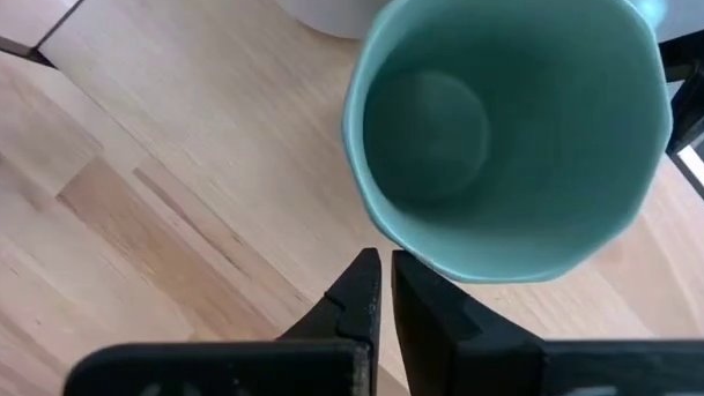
the point at (308, 173) depth estimate = 19.2 centimetres
the point at (532, 186) depth value = 13.5 centimetres
the point at (98, 299) vs the point at (315, 217) closest = the point at (315, 217)
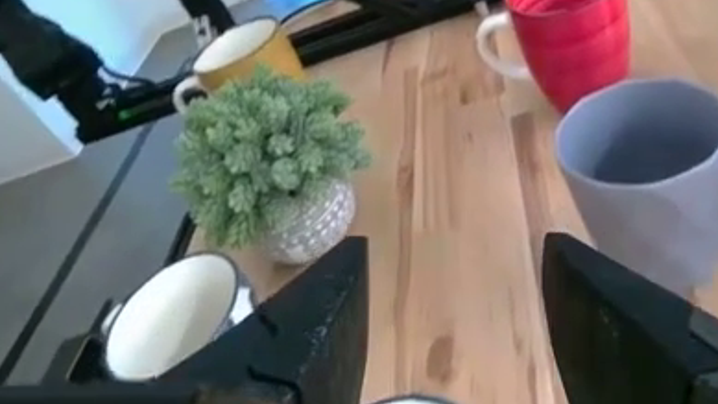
the point at (239, 203) depth estimate = 41.5 centimetres
the point at (406, 24) depth value = 70.6 centimetres
the point at (379, 152) vs the point at (390, 231) closest = the point at (390, 231)
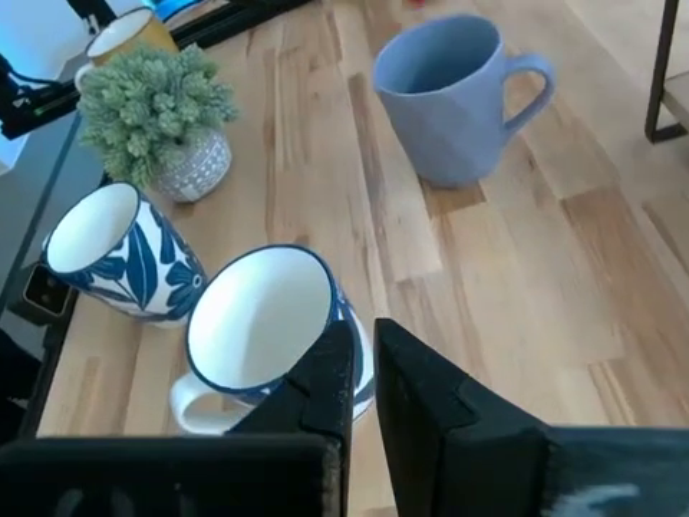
the point at (363, 46) depth estimate = 53.9 centimetres
the point at (683, 275) depth value = 27.9 centimetres
the point at (181, 328) vs the point at (663, 308) closest = the point at (663, 308)
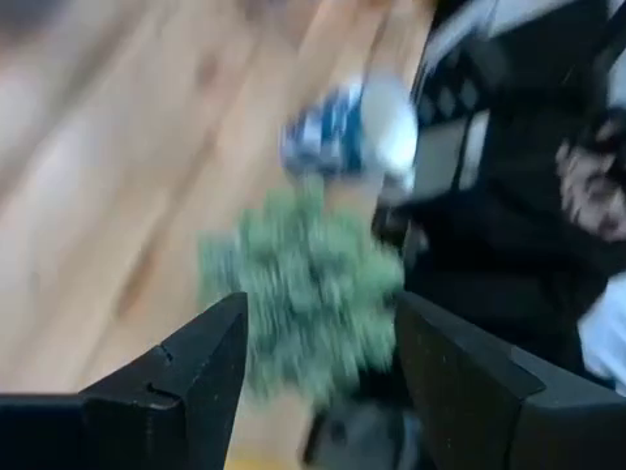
the point at (39, 383) depth estimate = 24.8 centimetres
the point at (227, 67) depth value = 37.4 centimetres
the point at (436, 30) vs the point at (123, 332) closest = the point at (123, 332)
